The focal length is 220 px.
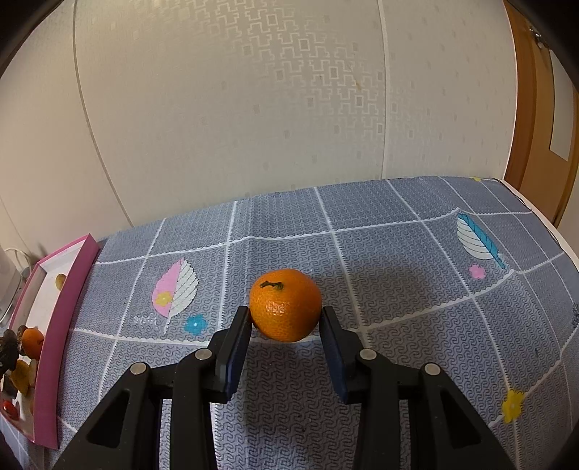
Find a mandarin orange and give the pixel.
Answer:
[286, 304]

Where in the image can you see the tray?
(60,311)

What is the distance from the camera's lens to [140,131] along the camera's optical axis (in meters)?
0.202

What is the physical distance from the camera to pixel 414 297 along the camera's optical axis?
147 mm

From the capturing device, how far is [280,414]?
0.334ft

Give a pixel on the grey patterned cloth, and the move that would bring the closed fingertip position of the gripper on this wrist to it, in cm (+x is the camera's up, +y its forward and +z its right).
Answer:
[398, 275], offset (1.7, 3.5, 9.1)

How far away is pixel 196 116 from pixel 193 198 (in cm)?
11.1

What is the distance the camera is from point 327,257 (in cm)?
18.9

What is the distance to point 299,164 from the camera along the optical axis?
267mm

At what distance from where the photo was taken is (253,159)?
255mm

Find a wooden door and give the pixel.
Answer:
[536,109]

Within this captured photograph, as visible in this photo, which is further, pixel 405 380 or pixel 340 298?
pixel 340 298

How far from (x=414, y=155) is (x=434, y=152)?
41 mm

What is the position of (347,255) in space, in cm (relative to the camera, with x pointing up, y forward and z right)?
(-0.3, 18.8, 5.4)

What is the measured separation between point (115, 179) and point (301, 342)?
12.25 inches

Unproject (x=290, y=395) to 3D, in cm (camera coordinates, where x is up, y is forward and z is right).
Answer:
(-8.3, 11.0, 0.3)

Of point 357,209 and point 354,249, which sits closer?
point 354,249

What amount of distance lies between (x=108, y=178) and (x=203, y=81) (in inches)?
7.42

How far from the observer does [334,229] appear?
0.704 ft

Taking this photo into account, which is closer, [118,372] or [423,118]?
[118,372]

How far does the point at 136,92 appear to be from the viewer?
6.55 inches
